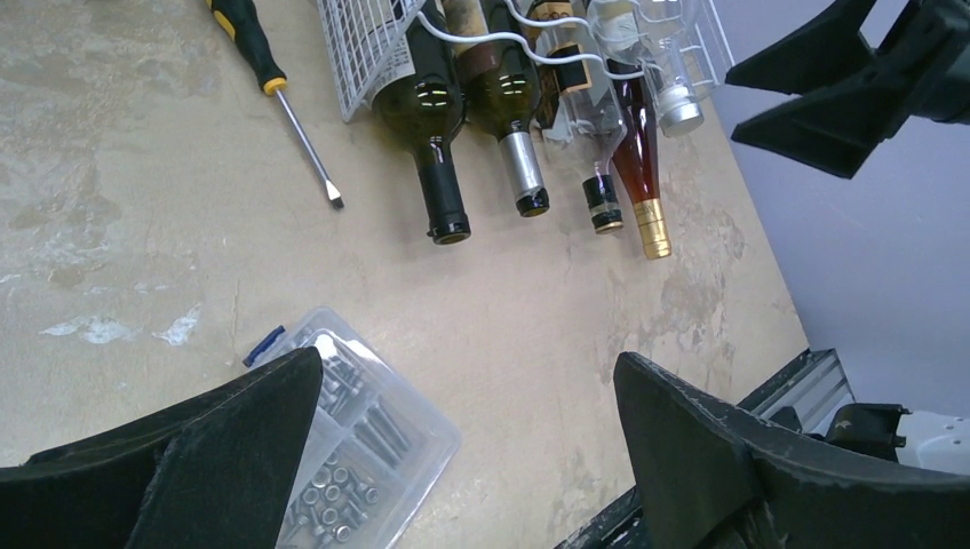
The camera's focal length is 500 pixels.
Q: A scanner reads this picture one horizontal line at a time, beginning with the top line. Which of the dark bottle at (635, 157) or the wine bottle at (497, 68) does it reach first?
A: The wine bottle
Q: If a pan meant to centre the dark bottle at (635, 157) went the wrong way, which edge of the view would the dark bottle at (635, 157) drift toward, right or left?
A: Right
